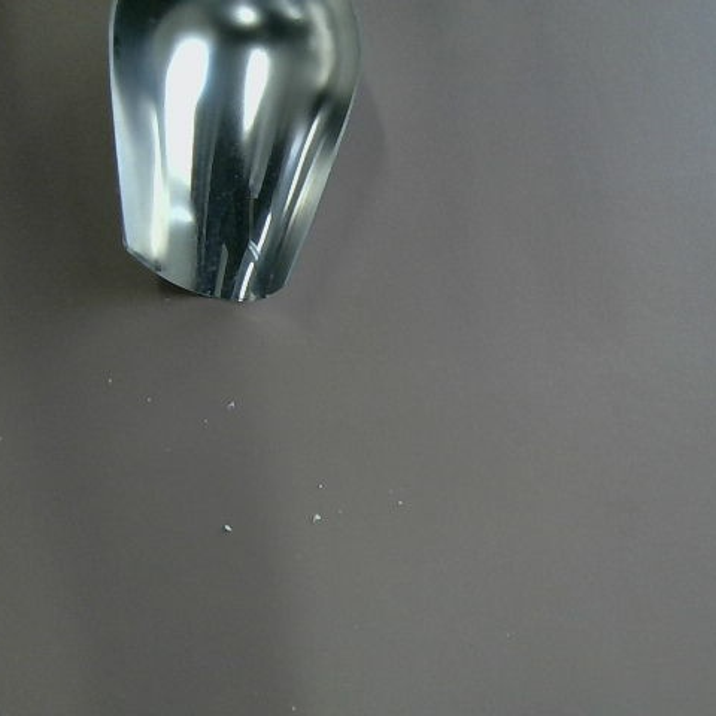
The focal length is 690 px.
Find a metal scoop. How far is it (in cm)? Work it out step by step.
Location: (231, 90)
Edge pixels: (117, 150), (336, 150)
Size in pixels = 336 - 117 = 219 px
Actual size ~ 8.6 cm
Depth = focal length * actual size / size in pixels = 690 * 8.6 / 219 = 27.1 cm
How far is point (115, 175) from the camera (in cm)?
30.3
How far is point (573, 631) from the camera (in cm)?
32.0
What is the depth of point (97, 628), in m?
0.307
